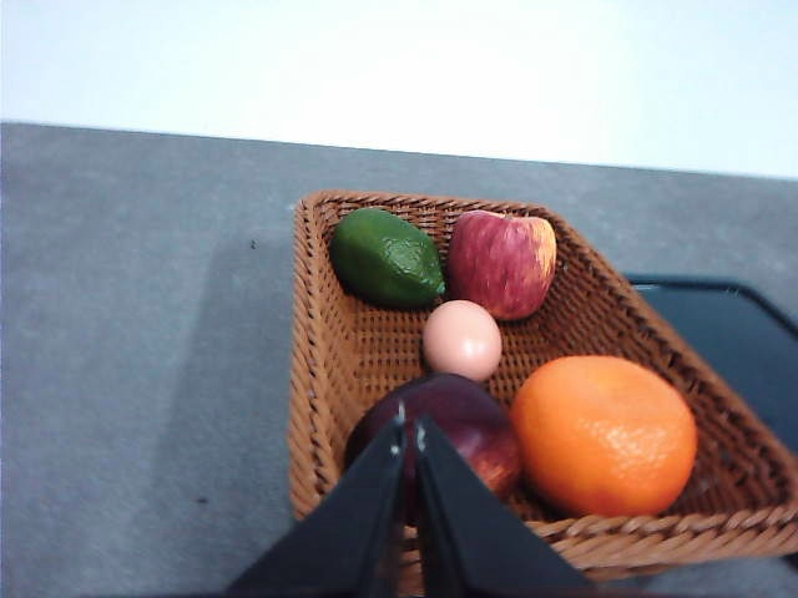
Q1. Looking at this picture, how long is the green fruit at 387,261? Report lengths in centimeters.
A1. 8.0 cm

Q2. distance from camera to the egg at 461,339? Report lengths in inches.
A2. 11.6 in

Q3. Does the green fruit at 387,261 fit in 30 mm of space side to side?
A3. no

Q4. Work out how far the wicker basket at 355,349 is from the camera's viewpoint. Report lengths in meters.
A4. 0.334 m

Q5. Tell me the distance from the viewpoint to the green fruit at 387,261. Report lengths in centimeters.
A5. 35.0 cm

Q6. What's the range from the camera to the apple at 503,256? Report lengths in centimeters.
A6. 34.2 cm

